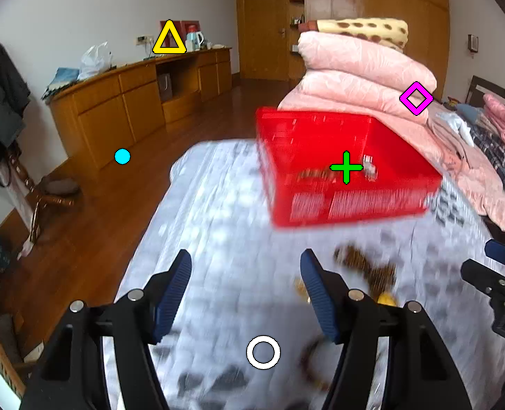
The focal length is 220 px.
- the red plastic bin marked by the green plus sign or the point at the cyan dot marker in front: The red plastic bin marked by the green plus sign.
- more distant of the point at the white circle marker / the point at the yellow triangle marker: The point at the yellow triangle marker.
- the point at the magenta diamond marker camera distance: 0.672 m.
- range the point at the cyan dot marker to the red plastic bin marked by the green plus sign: 1.539 m.
